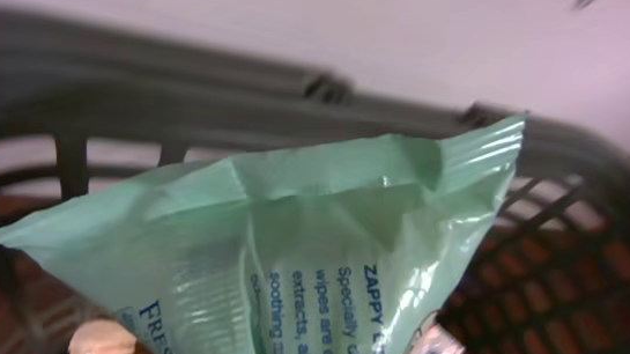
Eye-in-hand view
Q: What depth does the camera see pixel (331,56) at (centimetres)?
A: 30.1 centimetres
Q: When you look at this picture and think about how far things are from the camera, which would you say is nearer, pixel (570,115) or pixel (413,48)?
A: pixel (413,48)
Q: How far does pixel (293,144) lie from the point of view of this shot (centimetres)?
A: 17.4 centimetres
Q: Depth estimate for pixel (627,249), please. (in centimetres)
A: 27.0 centimetres
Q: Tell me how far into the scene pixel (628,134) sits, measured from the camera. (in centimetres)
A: 48.5 centimetres
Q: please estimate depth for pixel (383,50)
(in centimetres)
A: 30.7 centimetres
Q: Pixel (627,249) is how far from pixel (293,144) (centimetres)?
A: 25.9 centimetres
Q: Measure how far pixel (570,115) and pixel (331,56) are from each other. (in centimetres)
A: 30.2 centimetres
